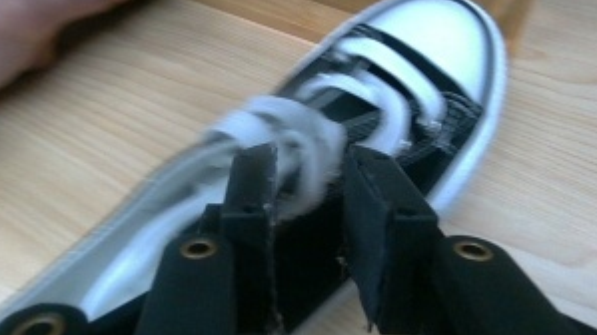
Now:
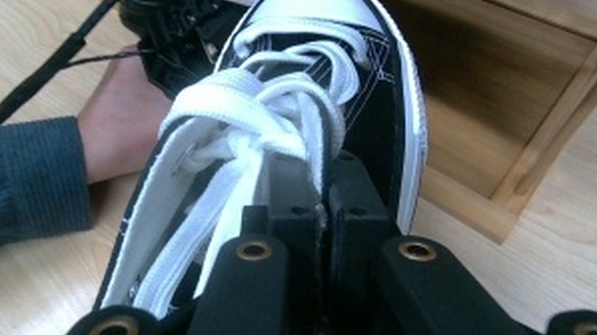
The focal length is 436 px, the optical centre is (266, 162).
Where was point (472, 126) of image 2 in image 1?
out of view
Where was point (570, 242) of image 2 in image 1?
[571, 85]
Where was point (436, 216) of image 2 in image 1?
hidden
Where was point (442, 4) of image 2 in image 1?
out of view
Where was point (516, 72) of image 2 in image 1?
out of view
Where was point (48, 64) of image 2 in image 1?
out of view
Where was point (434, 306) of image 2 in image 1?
on the gripper
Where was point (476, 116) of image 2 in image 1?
out of view
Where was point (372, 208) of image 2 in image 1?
on the gripper
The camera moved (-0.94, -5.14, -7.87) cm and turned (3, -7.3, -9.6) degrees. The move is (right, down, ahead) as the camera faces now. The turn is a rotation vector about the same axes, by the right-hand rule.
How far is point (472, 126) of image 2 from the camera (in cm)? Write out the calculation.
In image 1: out of view, so can't triangulate
Depth by eye ≈ 32.8 cm
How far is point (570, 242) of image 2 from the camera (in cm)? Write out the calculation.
In image 1: (571, 85)
Lens distortion: small
With the camera's turn undone = (571, 85) rotated by (-3, 7.3, 9.6) degrees = (668, 163)
Parallax in x = 668 − 570 = 98 px
Pixels from centre = 668 − 266 = 402 px
Depth = (focal length × move right − pixels from centre × move ahead) / parallax = (436 × (-0.94) − 402 × (-7.87)) / 98 = (-409.84 − (-3163.74)) / 98 = 2753.9 / 98 = 28.1 cm
